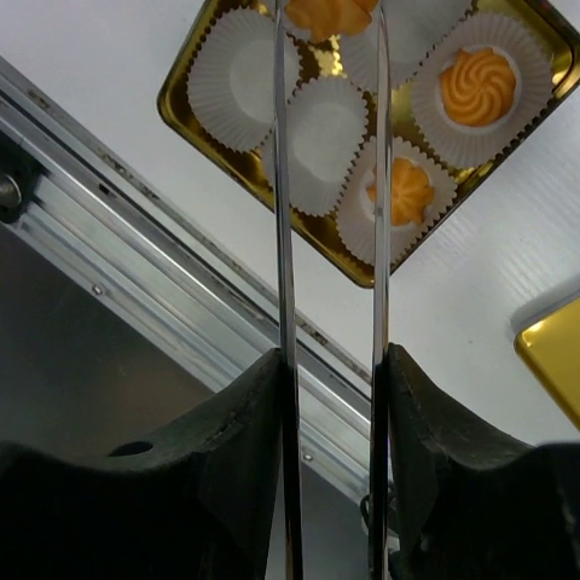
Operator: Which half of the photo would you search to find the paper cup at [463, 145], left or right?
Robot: right
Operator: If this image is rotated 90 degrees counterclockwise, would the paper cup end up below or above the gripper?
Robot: above
